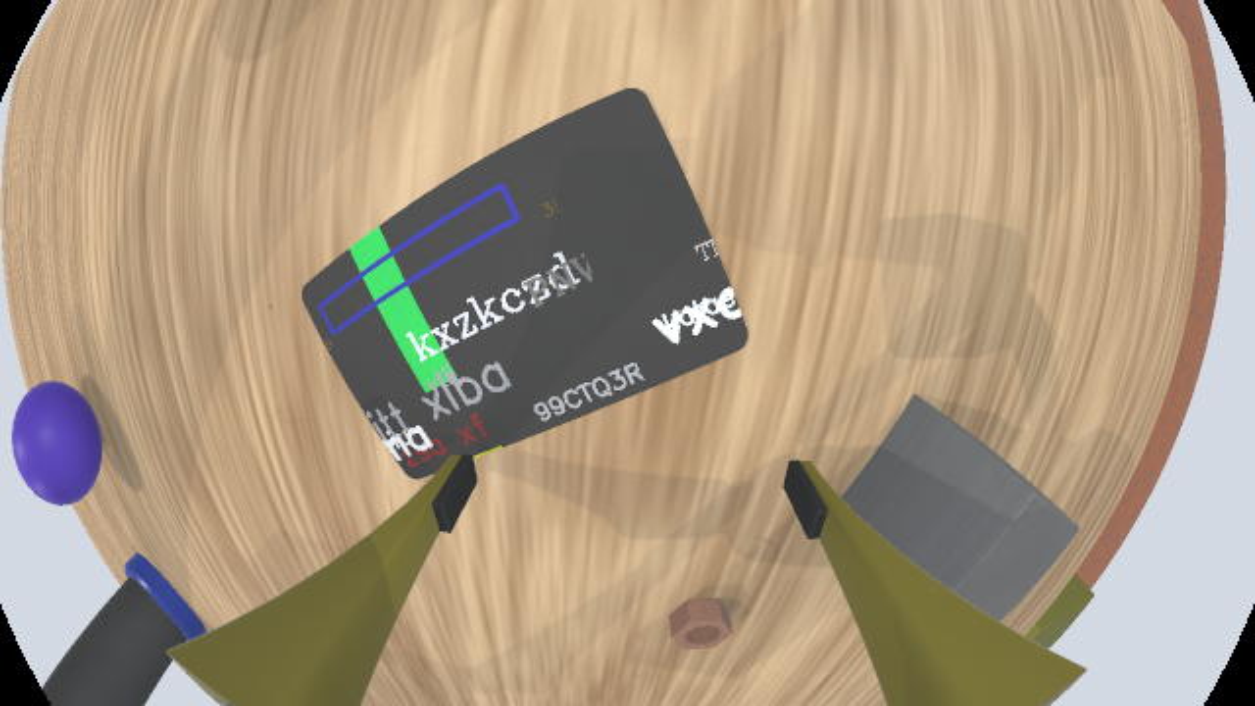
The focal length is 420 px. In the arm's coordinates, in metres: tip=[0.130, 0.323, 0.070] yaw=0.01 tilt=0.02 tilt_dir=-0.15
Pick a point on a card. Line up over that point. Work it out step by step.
Card: at (528, 289)
Spot straight below the gripper: (630, 458)
Gap right in the image ≈ -0.020 m
Gap up in the image ≈ 0.037 m
Image right, in the arm's axes = (cos(yaw), sin(yaw)) = (cos(0.01), sin(0.01)) = (1.000, 0.010)
Image up, in the arm's axes = (-sin(yaw), cos(yaw)) = (-0.010, 1.000)
Move = gap right · image right + gap up · image up = -0.020 · (1.000, 0.010) + 0.037 · (-0.010, 1.000) = (-0.020, 0.037) m
Goal = tip + move = (0.130, 0.323) + (-0.020, 0.037) = (0.110, 0.360) m
Length of the move = √((-0.020)² + 0.037²) = 0.042 m
Lined up before moving (within 0.02 m)? 0.042 ≥ 0.02, so no
